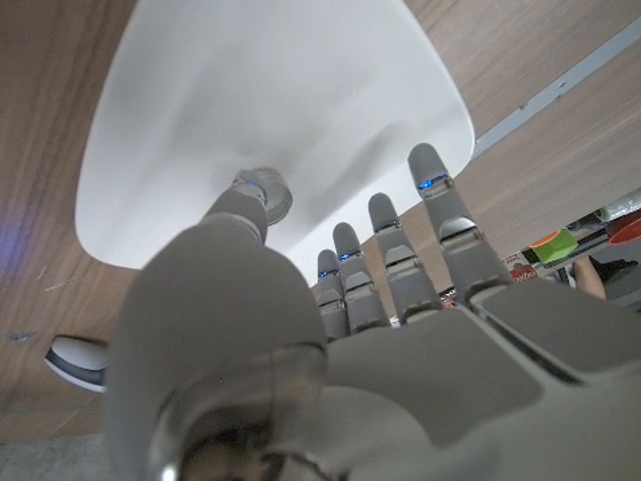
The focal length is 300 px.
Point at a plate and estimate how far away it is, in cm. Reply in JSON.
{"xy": [195, 107], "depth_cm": 14.4}
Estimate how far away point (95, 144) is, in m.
0.141
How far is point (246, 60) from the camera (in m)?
0.133
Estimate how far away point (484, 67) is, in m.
0.179
